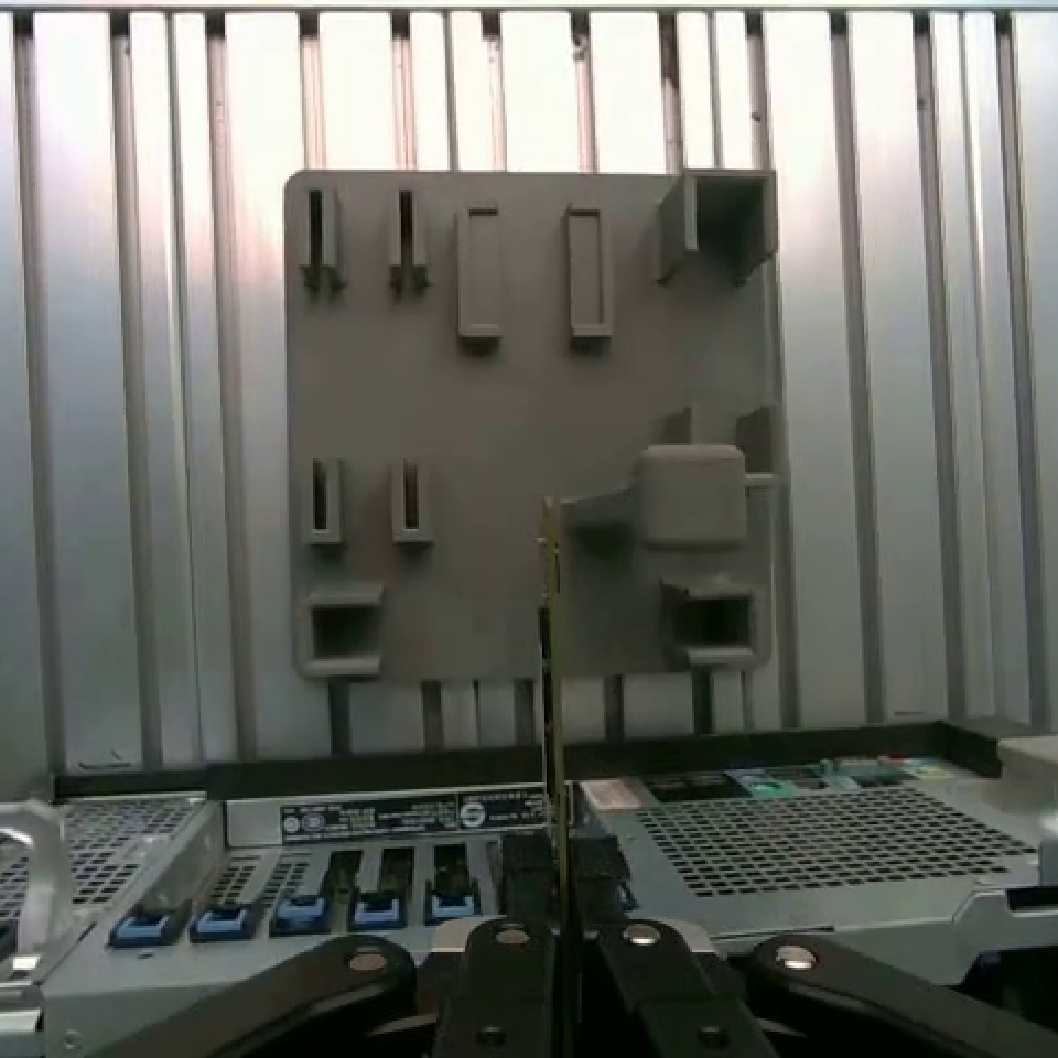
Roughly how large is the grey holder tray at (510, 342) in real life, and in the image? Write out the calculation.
Real size ≈ 21.6 cm
Edge pixels: (530, 175), (530, 677)
Size in pixels = 677 - 175 = 502 px
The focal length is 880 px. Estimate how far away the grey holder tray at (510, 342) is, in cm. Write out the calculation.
Distance from the camera = focal length × real size / size in pixels = 880 × 21.6 / 502 = 37.9 cm
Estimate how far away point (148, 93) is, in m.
0.371
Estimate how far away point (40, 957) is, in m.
0.216
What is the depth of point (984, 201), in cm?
39.9
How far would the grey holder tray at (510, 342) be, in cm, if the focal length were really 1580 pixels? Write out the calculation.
Distance from the camera = focal length × real size / size in pixels = 1580 × 21.6 / 502 = 68.0 cm
